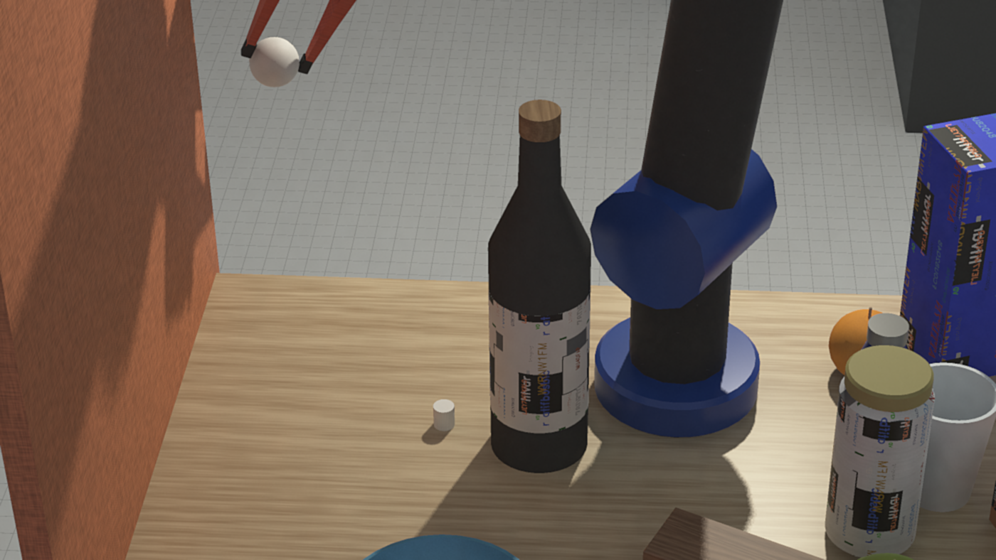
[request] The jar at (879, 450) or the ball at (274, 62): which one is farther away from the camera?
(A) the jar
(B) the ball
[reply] B
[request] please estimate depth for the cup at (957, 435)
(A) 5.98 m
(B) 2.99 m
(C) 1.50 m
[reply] C
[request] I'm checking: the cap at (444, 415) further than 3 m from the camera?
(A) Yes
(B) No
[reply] B
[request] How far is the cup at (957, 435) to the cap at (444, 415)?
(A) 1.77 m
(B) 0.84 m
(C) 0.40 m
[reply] C
